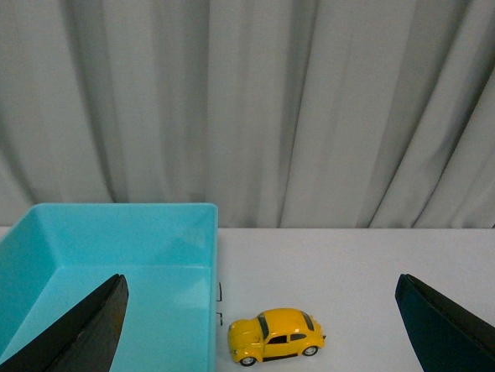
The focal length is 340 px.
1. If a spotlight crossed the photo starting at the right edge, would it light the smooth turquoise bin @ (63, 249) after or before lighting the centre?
After.
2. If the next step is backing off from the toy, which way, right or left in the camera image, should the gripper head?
Left.
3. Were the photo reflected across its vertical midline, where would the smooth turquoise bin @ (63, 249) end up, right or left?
Right.
